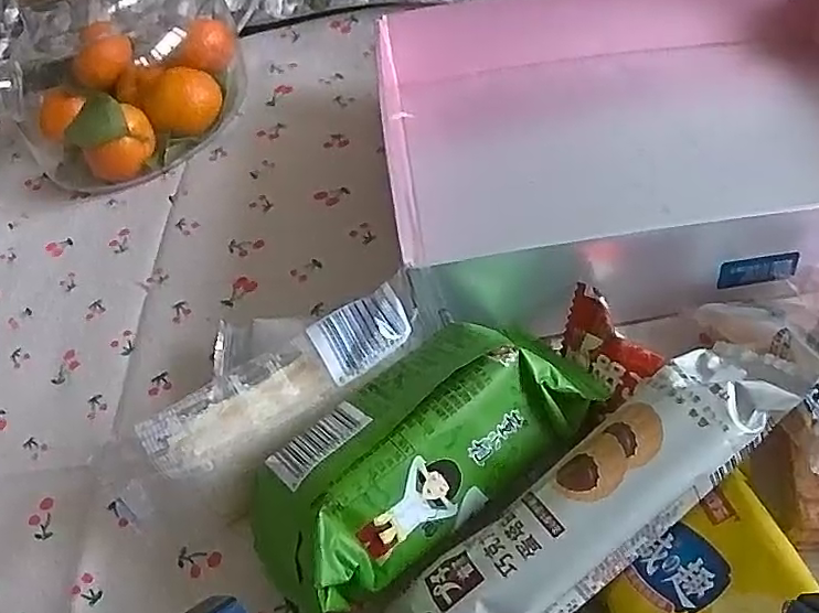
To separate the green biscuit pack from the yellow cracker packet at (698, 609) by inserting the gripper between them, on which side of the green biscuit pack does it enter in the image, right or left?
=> right
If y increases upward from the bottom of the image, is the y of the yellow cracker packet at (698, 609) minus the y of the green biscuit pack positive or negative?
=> negative
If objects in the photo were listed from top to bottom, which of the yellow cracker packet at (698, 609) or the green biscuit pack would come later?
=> the yellow cracker packet
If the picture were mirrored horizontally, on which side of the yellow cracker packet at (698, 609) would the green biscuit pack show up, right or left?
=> right
